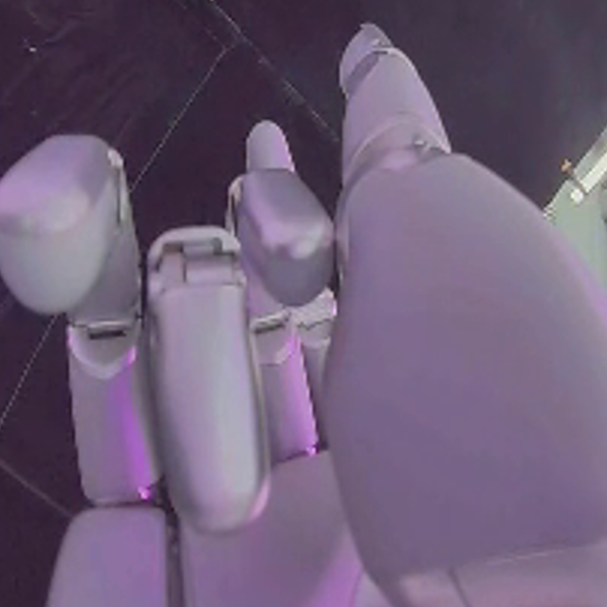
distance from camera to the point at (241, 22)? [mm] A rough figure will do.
913 mm
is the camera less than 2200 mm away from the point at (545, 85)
Yep
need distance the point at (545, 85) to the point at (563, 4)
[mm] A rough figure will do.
196 mm
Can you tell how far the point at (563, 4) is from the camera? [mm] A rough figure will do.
791 mm
